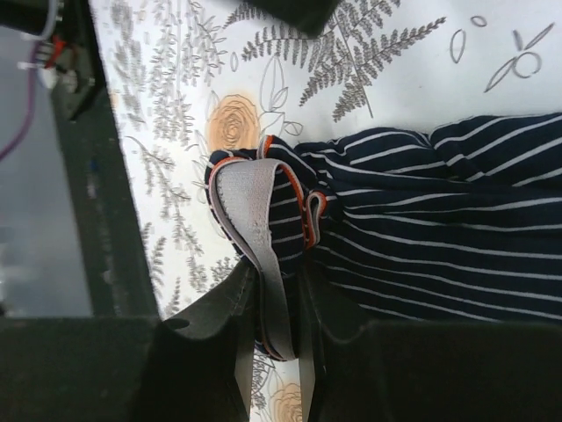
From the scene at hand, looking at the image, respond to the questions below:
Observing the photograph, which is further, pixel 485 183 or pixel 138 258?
pixel 138 258

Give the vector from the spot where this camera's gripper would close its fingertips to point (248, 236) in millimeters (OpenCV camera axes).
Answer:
(-9, -12, -38)

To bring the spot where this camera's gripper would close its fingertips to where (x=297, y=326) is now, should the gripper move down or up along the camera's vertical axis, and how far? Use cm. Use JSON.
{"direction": "down", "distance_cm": 2.0}

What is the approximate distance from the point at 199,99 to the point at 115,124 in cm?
10.7

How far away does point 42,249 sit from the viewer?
1.340 ft

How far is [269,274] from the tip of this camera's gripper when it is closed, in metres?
0.035

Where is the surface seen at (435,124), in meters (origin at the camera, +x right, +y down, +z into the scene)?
(0.052, -0.030, 0.115)

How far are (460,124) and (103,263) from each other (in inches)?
11.46

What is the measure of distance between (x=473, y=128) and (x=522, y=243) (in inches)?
1.40

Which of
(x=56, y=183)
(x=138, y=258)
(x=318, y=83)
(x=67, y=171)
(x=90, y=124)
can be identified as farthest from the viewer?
(x=56, y=183)

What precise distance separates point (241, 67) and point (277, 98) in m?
0.030

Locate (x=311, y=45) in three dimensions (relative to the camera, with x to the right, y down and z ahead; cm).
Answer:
(1.3, -7.1, 14.4)

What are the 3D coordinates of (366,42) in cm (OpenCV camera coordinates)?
(3.2, -6.4, 12.8)

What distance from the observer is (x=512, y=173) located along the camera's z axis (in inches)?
3.74

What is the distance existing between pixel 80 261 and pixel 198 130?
8.66 inches

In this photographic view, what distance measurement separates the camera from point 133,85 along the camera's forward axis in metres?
0.240

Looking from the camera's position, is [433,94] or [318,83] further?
[318,83]

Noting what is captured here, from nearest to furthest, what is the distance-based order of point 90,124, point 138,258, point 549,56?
point 549,56 → point 138,258 → point 90,124

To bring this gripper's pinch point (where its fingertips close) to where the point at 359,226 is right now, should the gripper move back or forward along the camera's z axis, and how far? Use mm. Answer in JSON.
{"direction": "back", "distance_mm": 28}

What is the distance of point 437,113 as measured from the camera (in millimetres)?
114

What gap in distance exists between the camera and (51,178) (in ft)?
1.207

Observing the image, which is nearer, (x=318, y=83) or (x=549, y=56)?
(x=549, y=56)

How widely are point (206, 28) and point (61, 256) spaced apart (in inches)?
11.92

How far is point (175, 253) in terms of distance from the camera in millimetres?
222

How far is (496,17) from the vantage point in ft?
0.333

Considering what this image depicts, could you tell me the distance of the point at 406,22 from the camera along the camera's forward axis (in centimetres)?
11.8

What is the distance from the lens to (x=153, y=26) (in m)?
0.219
